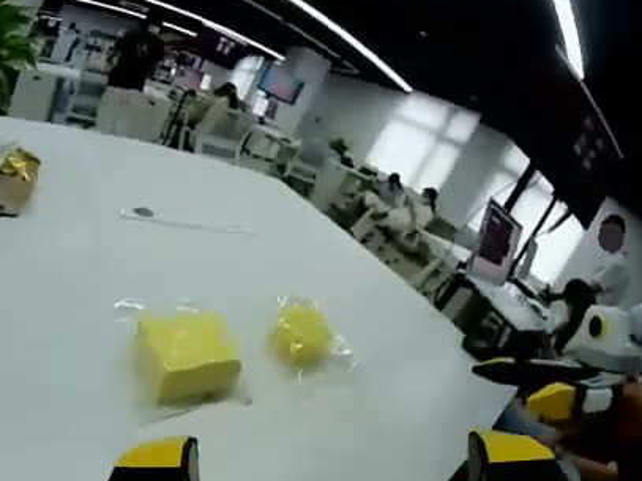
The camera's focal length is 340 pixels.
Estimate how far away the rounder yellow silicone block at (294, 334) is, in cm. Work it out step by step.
Real size ≈ 8.4 cm
Opposite edges: (273, 327), (335, 348)
Size in pixels = √((335 − 273)² + (348 − 327)²) = 65 px
Distance from the camera = focal length × real size / size in pixels = 340 × 8.4 / 65 = 43.9 cm
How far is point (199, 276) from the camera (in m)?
0.456
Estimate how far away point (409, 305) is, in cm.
81.5
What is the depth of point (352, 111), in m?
5.864
